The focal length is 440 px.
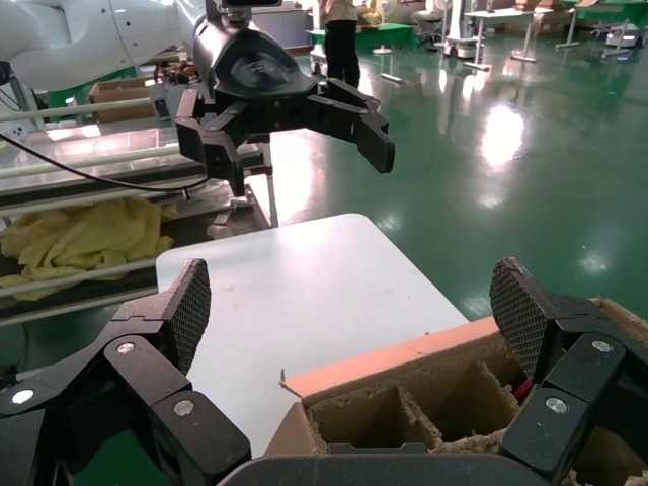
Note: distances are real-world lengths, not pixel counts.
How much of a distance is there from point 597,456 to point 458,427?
13.7 centimetres

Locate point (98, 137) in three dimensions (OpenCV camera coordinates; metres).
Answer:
(-0.801, -0.376, 1.558)

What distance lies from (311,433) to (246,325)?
52.6cm

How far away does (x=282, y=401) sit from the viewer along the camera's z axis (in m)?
0.734

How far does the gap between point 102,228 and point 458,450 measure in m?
1.398

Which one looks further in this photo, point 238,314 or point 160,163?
point 160,163

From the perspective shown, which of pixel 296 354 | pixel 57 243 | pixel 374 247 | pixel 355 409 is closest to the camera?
pixel 355 409

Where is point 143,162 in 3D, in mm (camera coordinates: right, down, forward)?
(-558, -248, 1356)

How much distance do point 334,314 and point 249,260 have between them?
277 millimetres

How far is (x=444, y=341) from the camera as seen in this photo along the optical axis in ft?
1.563

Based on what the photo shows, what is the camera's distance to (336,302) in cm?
94.5

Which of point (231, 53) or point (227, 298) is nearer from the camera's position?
point (231, 53)

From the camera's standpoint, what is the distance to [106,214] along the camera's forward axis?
4.807 ft

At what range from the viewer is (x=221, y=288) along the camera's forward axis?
985mm

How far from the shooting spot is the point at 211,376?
776mm

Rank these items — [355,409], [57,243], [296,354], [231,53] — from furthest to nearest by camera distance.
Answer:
[57,243] > [296,354] > [355,409] > [231,53]

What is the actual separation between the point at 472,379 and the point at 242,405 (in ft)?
1.341

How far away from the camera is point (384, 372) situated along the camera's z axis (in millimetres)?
435

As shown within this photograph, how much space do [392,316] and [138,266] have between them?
98.2 centimetres

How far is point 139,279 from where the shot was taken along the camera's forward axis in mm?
1522

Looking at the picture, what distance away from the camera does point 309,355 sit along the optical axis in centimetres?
81.9

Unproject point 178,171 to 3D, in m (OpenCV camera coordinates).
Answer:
(-0.451, -0.221, 1.365)

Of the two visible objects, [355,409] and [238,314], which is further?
[238,314]
